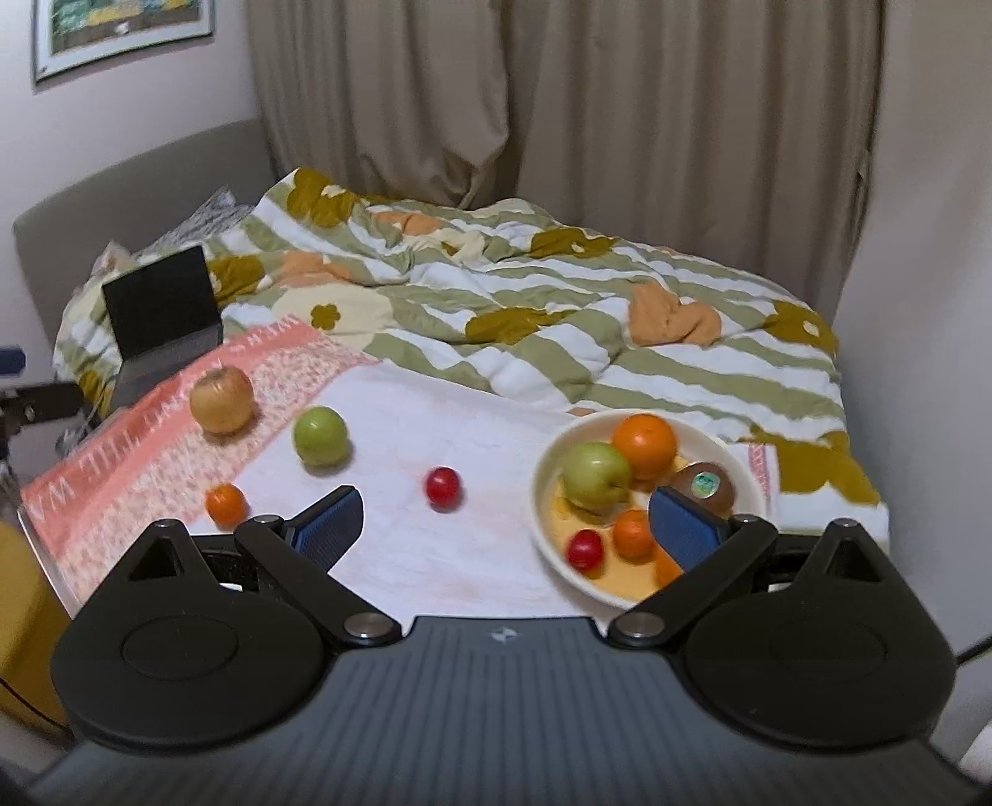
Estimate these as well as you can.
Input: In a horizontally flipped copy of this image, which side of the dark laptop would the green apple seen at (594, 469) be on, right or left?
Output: left
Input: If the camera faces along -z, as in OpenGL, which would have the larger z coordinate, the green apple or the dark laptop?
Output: the green apple
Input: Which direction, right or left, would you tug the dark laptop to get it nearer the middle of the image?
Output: right
